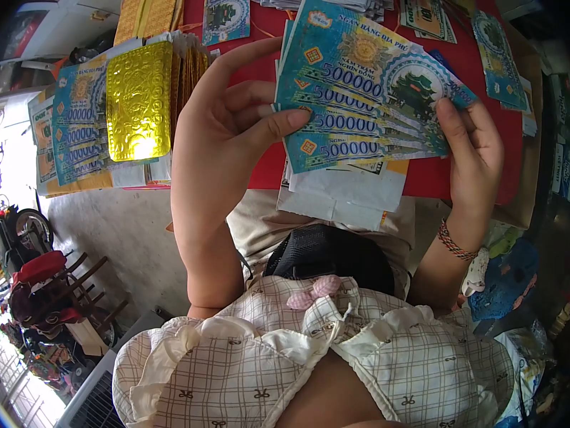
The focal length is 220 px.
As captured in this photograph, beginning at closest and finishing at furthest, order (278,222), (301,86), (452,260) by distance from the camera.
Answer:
(301,86) < (452,260) < (278,222)

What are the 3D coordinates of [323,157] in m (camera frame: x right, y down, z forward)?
(0.032, -0.046, 0.173)

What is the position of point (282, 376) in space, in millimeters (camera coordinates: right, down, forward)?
(-2, 131, 142)

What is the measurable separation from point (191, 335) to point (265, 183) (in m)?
0.178

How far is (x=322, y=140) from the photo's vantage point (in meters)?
0.164

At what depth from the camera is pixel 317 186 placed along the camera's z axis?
22.5 cm

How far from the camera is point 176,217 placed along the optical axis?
146 millimetres

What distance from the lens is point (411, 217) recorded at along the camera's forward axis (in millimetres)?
390

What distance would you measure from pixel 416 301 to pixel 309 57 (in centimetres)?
36.3

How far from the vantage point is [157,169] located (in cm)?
15.0

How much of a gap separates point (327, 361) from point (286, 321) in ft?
0.195

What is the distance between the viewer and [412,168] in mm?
204

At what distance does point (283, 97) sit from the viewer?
0.140m

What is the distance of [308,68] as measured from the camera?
0.409 feet

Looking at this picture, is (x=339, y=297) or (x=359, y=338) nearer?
(x=359, y=338)

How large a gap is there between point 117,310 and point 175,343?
1.754m

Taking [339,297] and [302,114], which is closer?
[302,114]

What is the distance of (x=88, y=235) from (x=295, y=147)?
70.75 inches

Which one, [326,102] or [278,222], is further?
[278,222]

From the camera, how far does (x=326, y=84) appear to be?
5.24 inches

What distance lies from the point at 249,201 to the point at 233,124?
0.260 metres

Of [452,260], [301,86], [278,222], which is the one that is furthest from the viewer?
[278,222]

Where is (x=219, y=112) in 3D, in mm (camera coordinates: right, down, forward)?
(-43, -67, 130)
